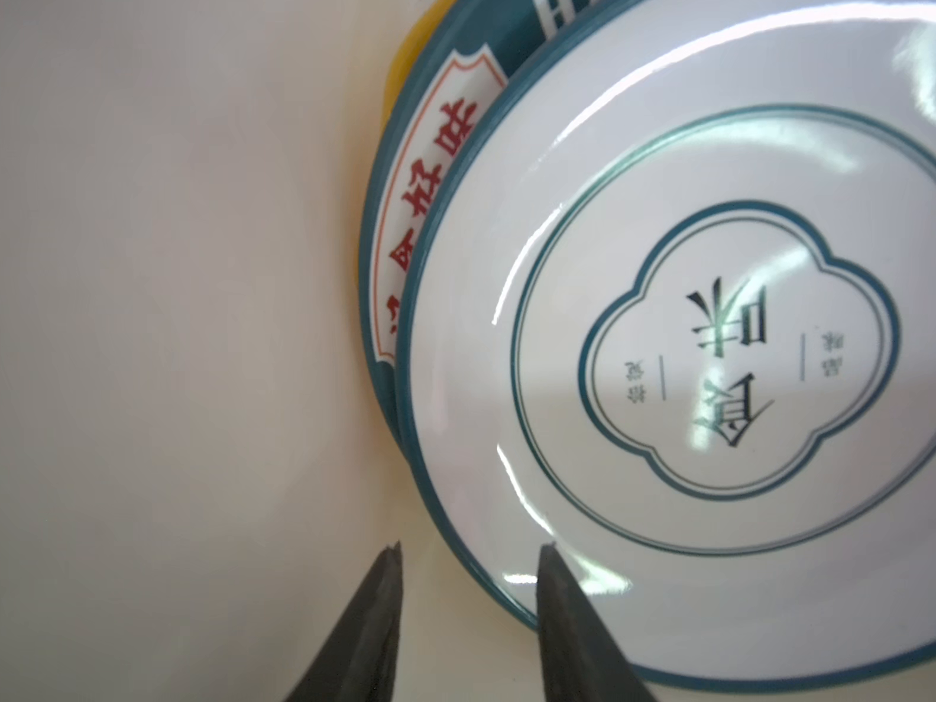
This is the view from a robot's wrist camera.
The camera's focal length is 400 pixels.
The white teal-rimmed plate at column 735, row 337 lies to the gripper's right.
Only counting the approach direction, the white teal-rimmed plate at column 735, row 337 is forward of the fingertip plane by 0.04 meters.
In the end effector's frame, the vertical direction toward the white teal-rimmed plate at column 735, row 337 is up.
